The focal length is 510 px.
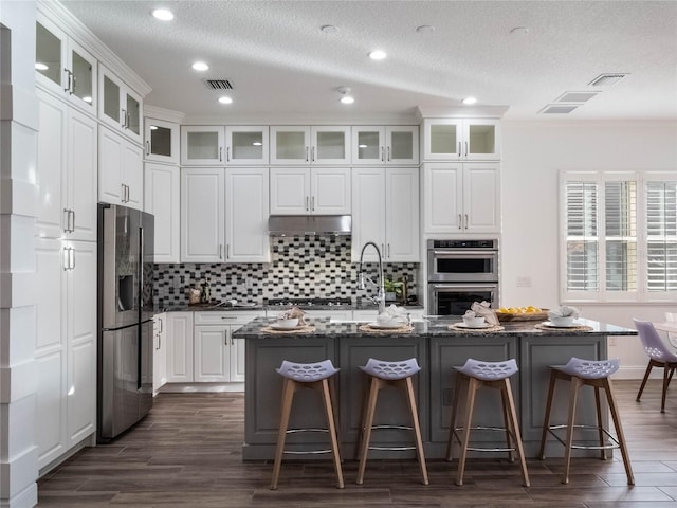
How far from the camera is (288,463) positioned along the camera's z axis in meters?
3.36

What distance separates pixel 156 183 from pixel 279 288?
1740 mm

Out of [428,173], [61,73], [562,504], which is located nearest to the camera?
[562,504]

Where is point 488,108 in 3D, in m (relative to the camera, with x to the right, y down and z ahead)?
(1.53, -1.48, 5.23)

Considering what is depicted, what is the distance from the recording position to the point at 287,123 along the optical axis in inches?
217

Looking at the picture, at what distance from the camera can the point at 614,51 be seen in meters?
3.84

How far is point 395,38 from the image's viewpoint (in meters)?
3.63

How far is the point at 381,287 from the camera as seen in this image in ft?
12.4

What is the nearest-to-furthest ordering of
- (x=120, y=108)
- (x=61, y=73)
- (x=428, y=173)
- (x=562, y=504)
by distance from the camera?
(x=562, y=504), (x=61, y=73), (x=120, y=108), (x=428, y=173)

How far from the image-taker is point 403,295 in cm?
570

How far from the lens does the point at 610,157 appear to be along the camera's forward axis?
5891mm

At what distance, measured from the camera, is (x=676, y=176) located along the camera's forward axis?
591 cm

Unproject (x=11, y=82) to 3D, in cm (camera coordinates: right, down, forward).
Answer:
(-170, -89, 267)

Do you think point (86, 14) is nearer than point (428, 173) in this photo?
Yes

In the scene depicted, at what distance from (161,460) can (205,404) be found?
1.40m

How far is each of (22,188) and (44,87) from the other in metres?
0.74

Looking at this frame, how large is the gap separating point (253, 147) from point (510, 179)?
293 centimetres

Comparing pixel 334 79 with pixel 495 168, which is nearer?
pixel 334 79

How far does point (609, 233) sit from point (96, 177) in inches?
211

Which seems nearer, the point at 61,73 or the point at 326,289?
the point at 61,73

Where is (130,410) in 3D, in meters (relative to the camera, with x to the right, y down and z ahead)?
(-1.62, 1.22, 4.00)

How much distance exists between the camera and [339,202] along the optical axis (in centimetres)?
550

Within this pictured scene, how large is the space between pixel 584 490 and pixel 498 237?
2822mm
